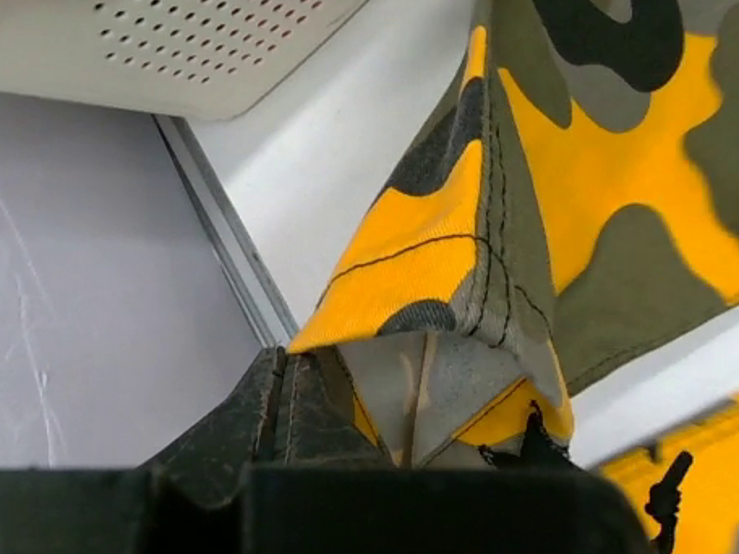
Q1. What's the camera depth reading for the yellow-and-olive hem at (456, 306)?
Options: 76 mm | 109 mm
A1. 109 mm

Q2. Range to the surface at (290, 73)?
Options: 142 mm | 363 mm | 581 mm | 227 mm
A2. 363 mm

Q3. is the surface at (308, 157) further away than 500 mm from cam
Options: No | Yes
A3. No

Q4. I'd like the distance from the camera to the surface at (430, 185).
Options: 137 mm | 69 mm
A4. 137 mm

